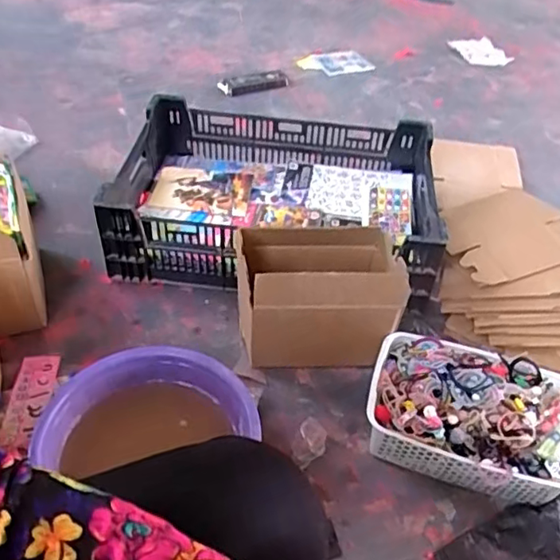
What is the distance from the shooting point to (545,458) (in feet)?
2.510

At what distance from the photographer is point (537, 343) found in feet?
3.179

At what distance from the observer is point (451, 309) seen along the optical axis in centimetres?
104.1

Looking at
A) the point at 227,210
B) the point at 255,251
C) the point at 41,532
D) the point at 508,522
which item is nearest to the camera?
the point at 41,532

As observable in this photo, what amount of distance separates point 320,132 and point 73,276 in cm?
59.0

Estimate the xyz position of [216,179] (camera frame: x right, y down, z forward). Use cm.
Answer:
(-13.4, -21.3, 122.8)

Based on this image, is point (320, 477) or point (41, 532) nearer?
point (41, 532)

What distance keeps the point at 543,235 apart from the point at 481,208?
0.606 feet

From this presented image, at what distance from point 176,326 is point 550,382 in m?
0.622

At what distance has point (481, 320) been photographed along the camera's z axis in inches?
39.85

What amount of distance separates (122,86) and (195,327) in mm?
941

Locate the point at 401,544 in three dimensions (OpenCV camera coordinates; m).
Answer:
(0.165, 0.359, 0.788)

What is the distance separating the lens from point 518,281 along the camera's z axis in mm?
1009

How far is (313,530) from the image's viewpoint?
372mm

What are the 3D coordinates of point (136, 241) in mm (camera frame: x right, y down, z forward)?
(-257, -69, 1038)

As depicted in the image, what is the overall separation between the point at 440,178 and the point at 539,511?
76.2 cm

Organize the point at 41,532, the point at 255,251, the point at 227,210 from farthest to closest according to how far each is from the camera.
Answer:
the point at 227,210 > the point at 255,251 > the point at 41,532

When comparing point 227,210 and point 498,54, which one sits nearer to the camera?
point 227,210

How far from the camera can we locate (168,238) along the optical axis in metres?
1.029

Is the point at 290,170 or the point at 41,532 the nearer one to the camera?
the point at 41,532

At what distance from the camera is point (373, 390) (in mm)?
860

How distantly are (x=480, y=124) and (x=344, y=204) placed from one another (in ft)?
2.195

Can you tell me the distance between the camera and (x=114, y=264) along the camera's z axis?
3.557ft
